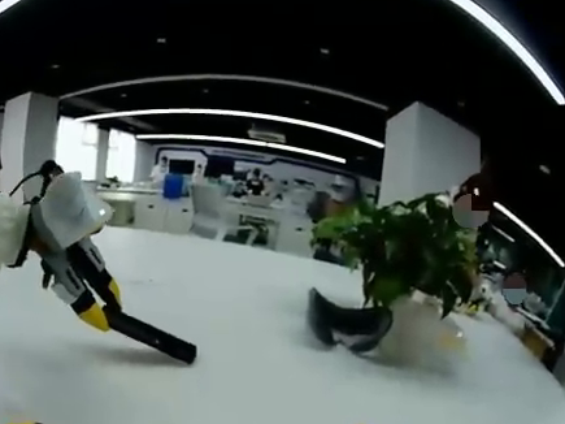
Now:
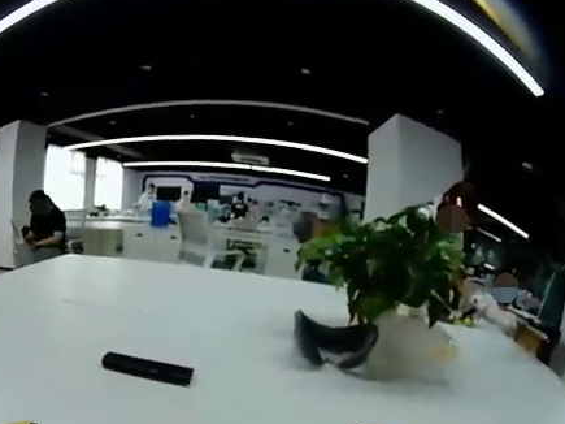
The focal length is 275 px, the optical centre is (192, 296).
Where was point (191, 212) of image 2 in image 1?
[204, 186]
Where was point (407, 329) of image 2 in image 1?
[420, 317]
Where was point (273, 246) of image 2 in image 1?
[285, 224]
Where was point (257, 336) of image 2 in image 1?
[270, 312]
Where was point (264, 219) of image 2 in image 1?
[278, 196]
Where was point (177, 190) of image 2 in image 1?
[190, 164]
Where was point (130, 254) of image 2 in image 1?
[141, 225]
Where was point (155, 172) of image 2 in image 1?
[168, 145]
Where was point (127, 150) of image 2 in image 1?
[140, 122]
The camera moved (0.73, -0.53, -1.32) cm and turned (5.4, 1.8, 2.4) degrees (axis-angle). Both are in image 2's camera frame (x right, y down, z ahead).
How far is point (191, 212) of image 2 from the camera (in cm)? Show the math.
Same point in image 1: (204, 186)
Lens distortion: too large to triangulate
Estimated depth ≈ 220.1 cm
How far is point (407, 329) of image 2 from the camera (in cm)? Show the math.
Same point in image 1: (420, 317)
Lens distortion: too large to triangulate
Estimated depth ≈ 38.5 cm
